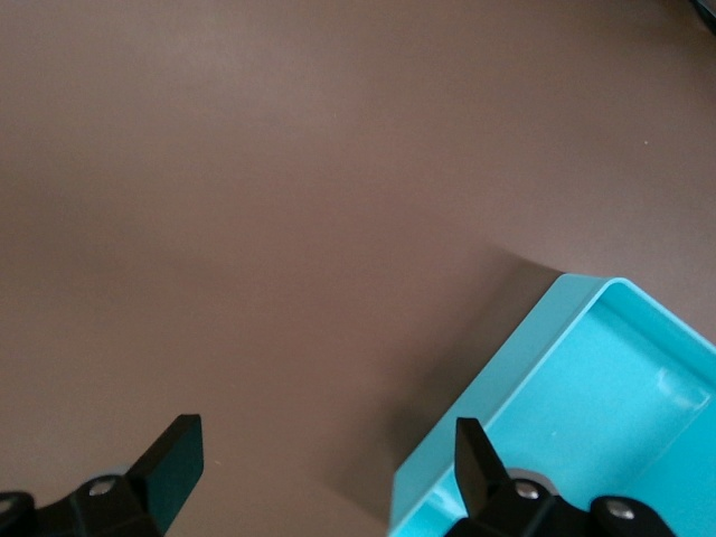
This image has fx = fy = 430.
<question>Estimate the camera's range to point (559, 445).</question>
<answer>About 479 millimeters</answer>
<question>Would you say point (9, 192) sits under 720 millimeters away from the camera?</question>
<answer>Yes</answer>
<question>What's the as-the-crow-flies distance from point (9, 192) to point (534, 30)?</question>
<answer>About 566 millimeters</answer>
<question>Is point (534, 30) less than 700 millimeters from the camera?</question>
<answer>Yes</answer>
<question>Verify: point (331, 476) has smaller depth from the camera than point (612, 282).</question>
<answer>No</answer>
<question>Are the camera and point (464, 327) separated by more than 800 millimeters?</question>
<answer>No</answer>
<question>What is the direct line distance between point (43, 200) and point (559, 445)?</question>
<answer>About 622 millimeters</answer>
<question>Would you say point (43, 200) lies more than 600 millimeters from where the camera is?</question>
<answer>No</answer>
